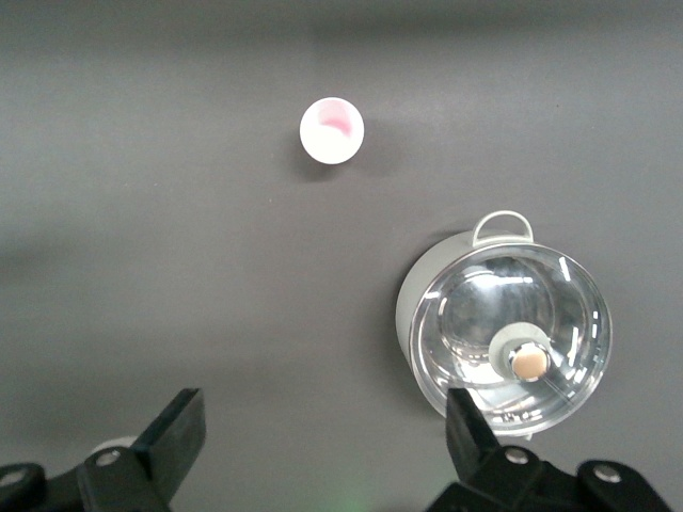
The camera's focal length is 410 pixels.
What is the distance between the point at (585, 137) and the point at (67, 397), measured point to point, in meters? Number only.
0.863
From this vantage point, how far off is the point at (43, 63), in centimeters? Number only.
55.9
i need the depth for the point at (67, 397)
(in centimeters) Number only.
63.8
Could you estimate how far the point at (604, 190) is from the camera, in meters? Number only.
0.585
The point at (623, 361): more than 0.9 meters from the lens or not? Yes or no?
no
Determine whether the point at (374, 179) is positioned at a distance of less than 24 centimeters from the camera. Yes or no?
no
